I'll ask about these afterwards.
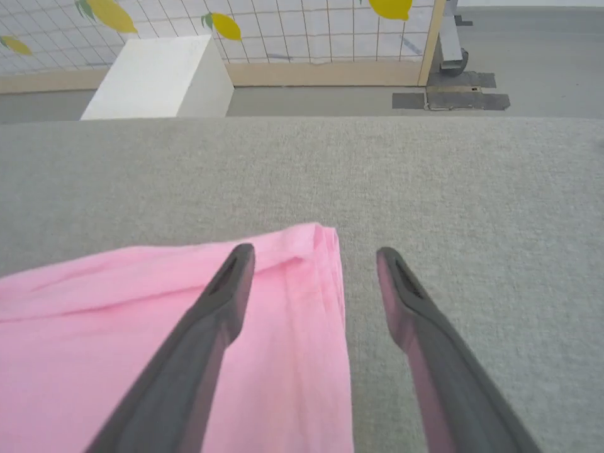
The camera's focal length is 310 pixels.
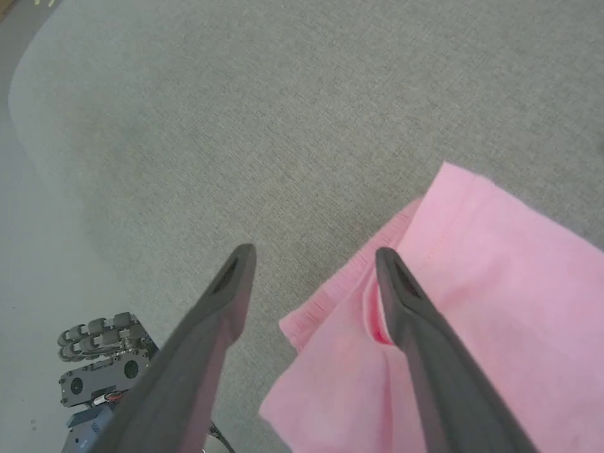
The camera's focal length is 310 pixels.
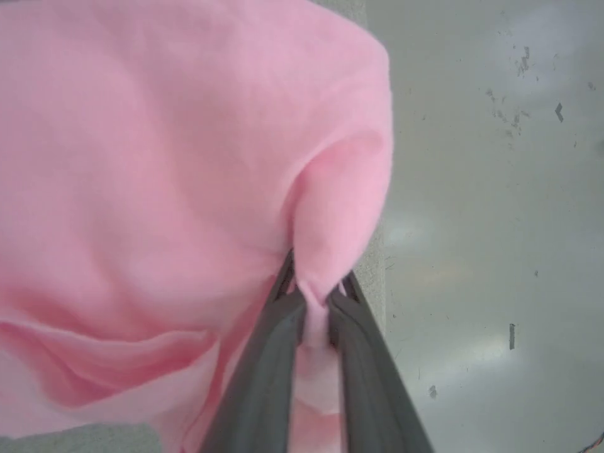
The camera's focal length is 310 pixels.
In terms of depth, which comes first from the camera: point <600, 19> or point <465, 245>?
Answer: point <465, 245>
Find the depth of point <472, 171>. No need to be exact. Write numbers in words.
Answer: seventy-five centimetres
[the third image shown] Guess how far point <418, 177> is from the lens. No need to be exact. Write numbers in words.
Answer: sixty-nine centimetres
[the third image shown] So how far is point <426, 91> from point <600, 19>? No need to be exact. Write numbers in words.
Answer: eighty-five centimetres
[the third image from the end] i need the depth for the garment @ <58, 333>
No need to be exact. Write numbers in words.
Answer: seventeen centimetres
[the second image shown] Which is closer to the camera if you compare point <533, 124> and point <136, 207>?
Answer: point <533, 124>
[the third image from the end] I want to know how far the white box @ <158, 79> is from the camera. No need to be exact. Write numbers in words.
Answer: sixty-three centimetres
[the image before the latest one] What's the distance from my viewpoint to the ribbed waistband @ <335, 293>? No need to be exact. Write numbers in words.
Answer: eighteen centimetres
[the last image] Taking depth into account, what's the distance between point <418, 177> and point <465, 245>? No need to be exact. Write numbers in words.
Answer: twenty-one centimetres
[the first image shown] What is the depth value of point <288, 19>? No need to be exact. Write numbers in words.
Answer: sixty-one centimetres
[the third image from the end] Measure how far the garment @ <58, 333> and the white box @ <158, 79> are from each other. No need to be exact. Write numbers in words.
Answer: sixty centimetres
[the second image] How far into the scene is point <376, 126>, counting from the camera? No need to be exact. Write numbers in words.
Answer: twenty centimetres
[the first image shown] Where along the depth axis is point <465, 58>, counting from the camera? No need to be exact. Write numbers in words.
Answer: sixty-four centimetres
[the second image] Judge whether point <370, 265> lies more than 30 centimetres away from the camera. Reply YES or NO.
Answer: NO
